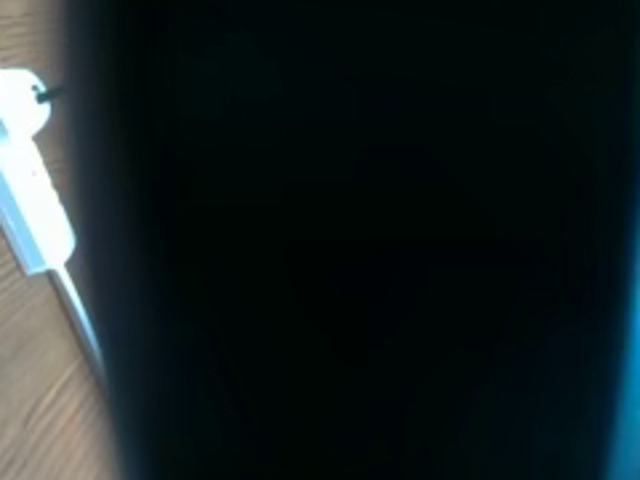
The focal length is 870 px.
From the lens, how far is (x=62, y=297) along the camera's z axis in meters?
0.719

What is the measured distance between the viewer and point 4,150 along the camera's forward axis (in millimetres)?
656

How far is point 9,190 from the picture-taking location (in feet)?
2.158

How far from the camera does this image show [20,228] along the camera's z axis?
2.194 feet

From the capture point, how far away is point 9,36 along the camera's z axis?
2.481ft

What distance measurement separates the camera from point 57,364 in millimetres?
685

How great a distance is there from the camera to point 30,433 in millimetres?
630
